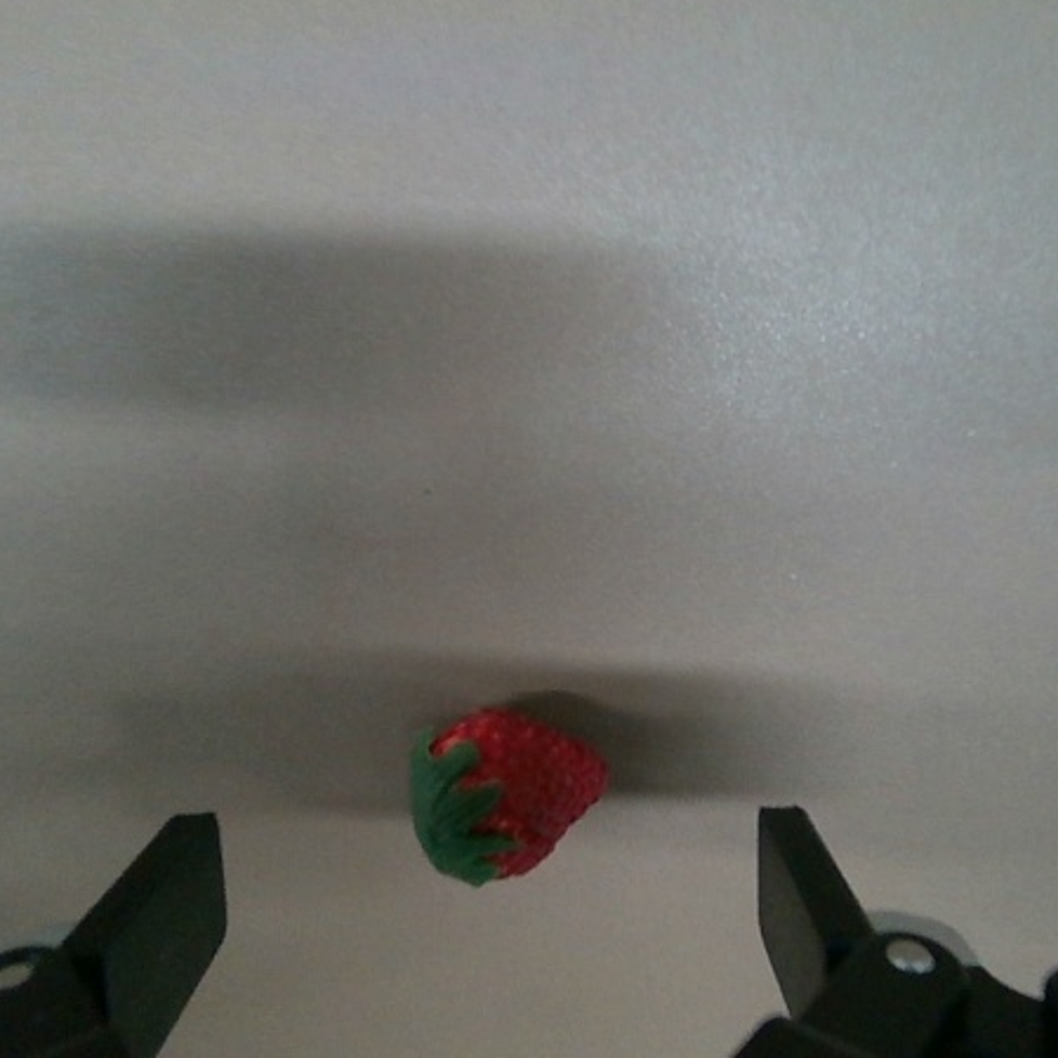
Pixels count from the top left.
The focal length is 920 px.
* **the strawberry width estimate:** 0.032 m
